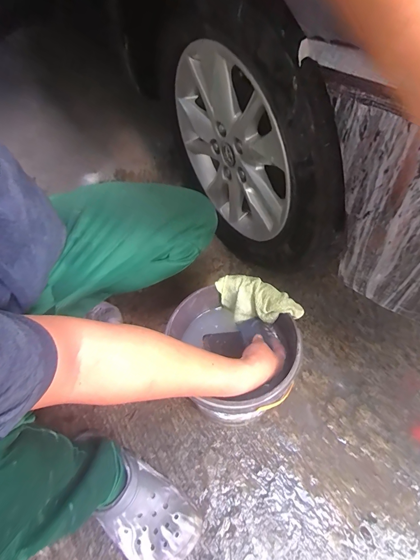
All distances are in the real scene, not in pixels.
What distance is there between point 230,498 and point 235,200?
0.67m

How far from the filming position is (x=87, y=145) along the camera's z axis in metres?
1.34

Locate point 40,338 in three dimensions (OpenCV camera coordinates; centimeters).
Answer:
(-15.5, 5.4, 28.1)

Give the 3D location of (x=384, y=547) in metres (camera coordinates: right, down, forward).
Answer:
(0.294, 0.450, 0.520)

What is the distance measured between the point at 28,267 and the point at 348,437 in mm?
651

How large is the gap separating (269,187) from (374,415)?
528 mm

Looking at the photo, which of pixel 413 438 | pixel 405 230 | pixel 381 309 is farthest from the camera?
pixel 381 309

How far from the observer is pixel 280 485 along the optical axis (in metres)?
0.59

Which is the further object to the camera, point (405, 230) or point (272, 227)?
point (272, 227)

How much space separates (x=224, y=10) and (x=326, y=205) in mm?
333

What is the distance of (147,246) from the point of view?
56.9 cm

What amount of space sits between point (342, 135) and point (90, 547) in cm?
73.9

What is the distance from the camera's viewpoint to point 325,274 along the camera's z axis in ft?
2.81

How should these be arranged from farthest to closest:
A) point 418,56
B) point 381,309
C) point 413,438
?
point 381,309 > point 413,438 > point 418,56

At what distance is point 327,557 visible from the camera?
1.702 feet

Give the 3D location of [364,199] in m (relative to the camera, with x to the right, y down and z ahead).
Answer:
(0.181, -0.094, 0.361)

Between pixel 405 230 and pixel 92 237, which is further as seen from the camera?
pixel 92 237

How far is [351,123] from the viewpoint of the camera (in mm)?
324

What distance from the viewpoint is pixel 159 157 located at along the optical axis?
3.966 ft

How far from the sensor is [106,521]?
51.8 centimetres

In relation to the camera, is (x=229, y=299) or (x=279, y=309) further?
(x=229, y=299)

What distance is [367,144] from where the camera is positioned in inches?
12.65

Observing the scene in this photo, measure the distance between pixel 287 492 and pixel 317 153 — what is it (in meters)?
0.60
